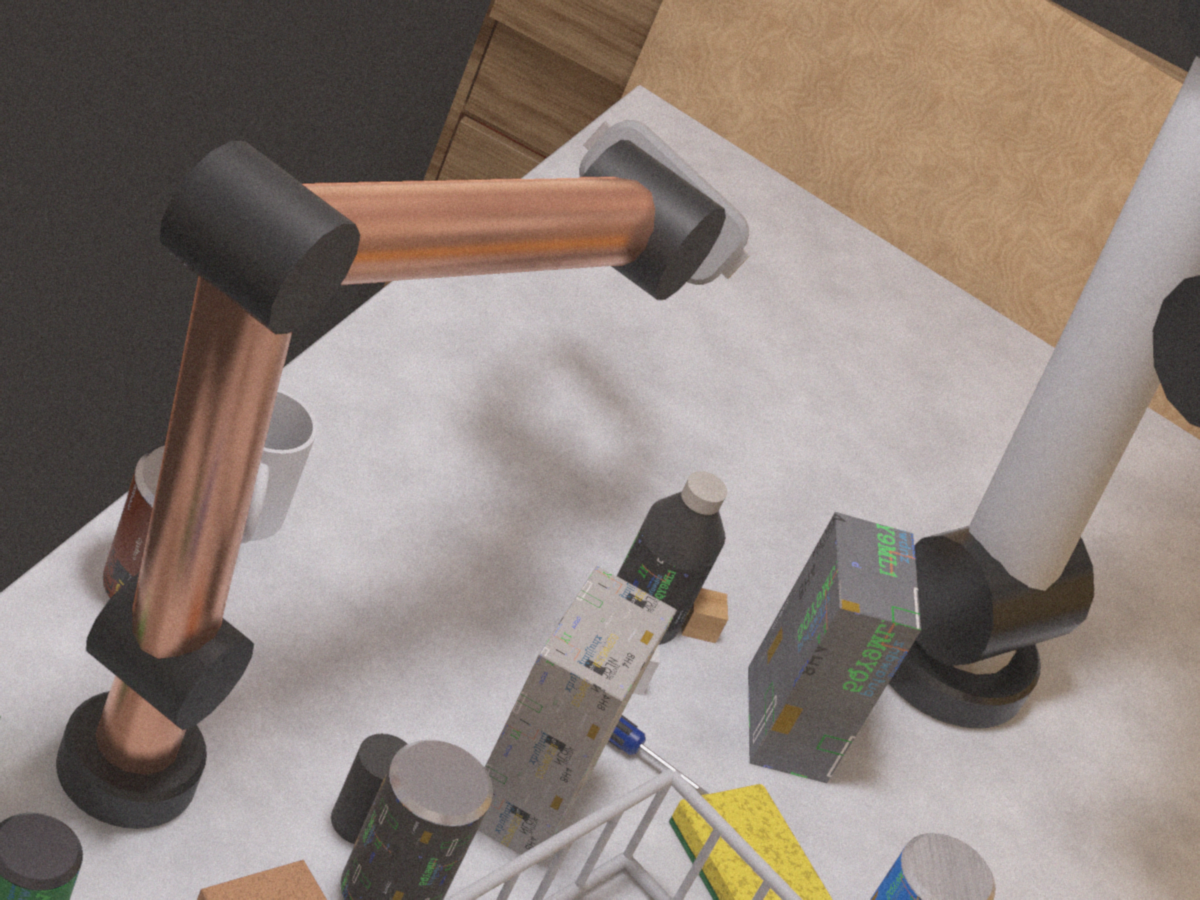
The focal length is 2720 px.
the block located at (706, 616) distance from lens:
1.99 m
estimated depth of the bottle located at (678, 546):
1.92 m
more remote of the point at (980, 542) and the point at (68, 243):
The point at (68, 243)
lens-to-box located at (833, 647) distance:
1.85 m
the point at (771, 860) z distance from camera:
1.84 m
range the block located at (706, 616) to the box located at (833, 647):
0.16 m
